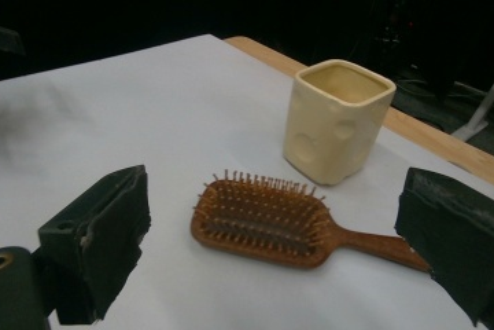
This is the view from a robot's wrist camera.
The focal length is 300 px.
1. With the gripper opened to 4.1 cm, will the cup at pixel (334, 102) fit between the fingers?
no
